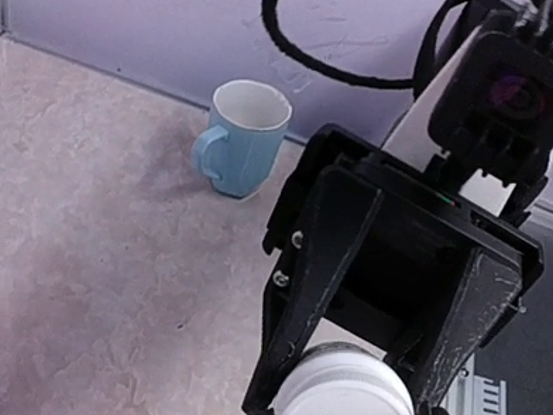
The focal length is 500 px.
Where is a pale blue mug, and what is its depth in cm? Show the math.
Pixel: (234, 151)
Edges: (219, 191), (260, 84)
Apparent size = sqrt((260 - 219)^2 + (191 - 84)^2) = 115 px
Physical size: about 12.4 cm
Depth = focal length * physical size / apparent size = 500 * 12.4 / 115 = 53.9 cm
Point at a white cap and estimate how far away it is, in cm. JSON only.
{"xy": [344, 412], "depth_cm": 8.5}
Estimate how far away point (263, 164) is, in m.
0.52
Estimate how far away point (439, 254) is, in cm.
16.8
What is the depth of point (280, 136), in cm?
50.1
